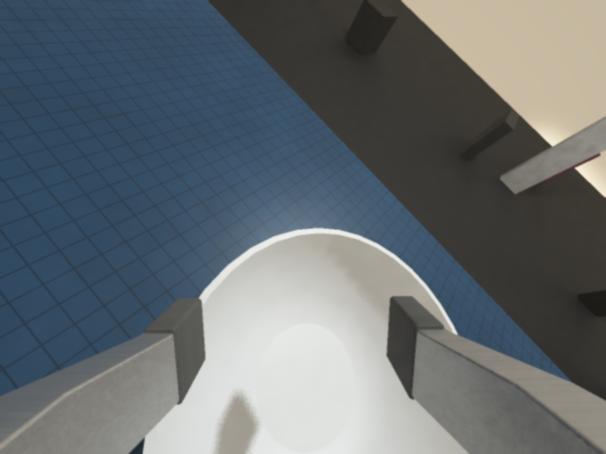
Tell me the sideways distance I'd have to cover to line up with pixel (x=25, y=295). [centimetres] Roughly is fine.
left: 13

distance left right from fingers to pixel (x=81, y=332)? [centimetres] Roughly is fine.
left: 11

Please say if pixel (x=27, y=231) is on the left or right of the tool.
left

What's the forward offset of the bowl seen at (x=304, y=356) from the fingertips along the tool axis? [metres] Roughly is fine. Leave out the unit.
0.06

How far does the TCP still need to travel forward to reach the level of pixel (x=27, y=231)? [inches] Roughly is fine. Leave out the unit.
2

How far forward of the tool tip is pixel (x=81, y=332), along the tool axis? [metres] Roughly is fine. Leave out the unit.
0.03

